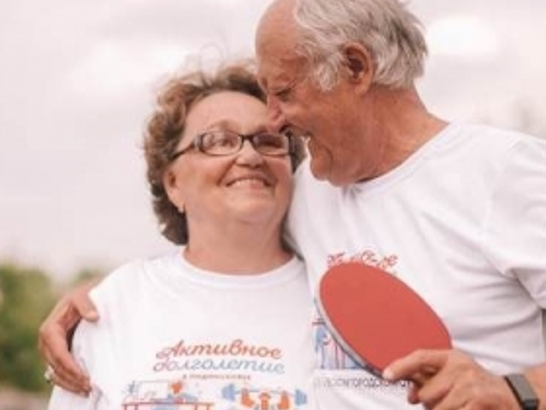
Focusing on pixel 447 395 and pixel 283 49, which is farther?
pixel 283 49

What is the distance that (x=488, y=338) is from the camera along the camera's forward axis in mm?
2578

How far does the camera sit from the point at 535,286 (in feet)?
8.13

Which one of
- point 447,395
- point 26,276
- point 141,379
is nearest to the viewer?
point 447,395

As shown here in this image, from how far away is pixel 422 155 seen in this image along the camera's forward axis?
8.93ft

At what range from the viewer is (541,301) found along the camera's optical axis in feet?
8.17

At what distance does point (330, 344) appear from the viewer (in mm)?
2829

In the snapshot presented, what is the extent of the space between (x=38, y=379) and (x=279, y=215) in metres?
45.6

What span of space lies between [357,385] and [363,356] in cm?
53

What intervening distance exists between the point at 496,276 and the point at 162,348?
891 millimetres

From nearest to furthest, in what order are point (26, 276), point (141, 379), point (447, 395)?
point (447, 395) → point (141, 379) → point (26, 276)

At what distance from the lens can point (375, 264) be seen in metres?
2.68

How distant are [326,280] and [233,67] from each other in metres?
1.22

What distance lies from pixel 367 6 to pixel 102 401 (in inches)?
42.0

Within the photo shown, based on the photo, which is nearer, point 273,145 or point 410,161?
point 410,161

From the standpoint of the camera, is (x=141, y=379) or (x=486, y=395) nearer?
(x=486, y=395)

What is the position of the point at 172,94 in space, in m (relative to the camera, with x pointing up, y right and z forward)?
(0.26, -0.24, 3.48)

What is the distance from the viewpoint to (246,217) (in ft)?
10.5

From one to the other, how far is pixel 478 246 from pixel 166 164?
114cm

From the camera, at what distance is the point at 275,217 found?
3226mm

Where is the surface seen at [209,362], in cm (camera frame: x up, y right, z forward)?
(-33, -13, 309)

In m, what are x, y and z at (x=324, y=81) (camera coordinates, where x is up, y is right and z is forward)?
(0.23, 0.09, 2.72)

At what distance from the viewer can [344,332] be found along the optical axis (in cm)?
222
